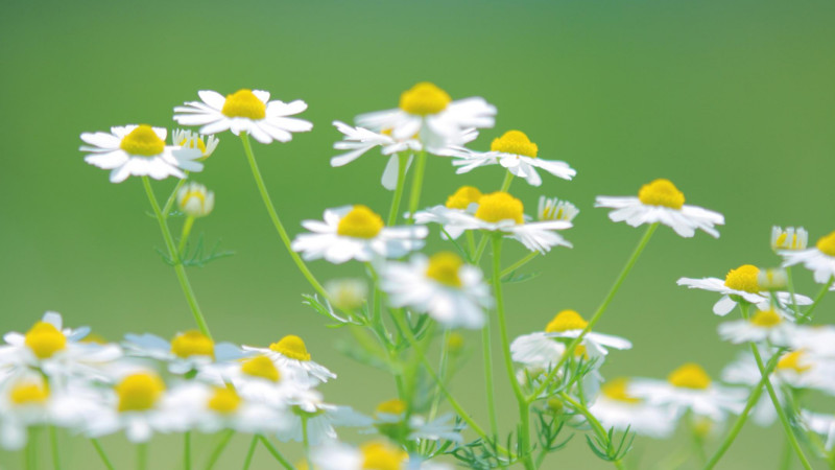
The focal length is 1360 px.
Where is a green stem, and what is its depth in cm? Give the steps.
Location: (599, 310)
Opposite edges: (532, 400), (658, 222)
Size in pixels = sqrt((658 - 532)^2 + (400 - 222)^2) = 218 px
True size: about 3.4 cm
Distance = focal length * true size / size in pixels = 1360 * 3.4 / 218 = 21.2 cm
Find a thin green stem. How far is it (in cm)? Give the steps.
Location: (275, 216)
Opposite edges: (241, 133), (325, 298)
Size in pixels = sqrt((325 - 241)^2 + (298 - 133)^2) = 185 px
True size: about 3.1 cm
Distance = focal length * true size / size in pixels = 1360 * 3.1 / 185 = 22.8 cm
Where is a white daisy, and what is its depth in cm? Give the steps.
Location: (244, 115)
Opposite edges: (174, 109), (312, 124)
Size in pixels = sqrt((312 - 174)^2 + (124 - 109)^2) = 139 px
True size: about 2.4 cm
Distance = focal length * true size / size in pixels = 1360 * 2.4 / 139 = 23.5 cm
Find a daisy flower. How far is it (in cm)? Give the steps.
Location: (430, 116)
Opposite edges: (356, 119), (495, 112)
Size in pixels = sqrt((495 - 356)^2 + (119 - 112)^2) = 139 px
True size: about 2.0 cm
Distance = focal length * true size / size in pixels = 1360 * 2.0 / 139 = 19.6 cm
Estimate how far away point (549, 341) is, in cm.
24.2
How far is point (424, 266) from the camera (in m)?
0.18
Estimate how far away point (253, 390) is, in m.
0.19
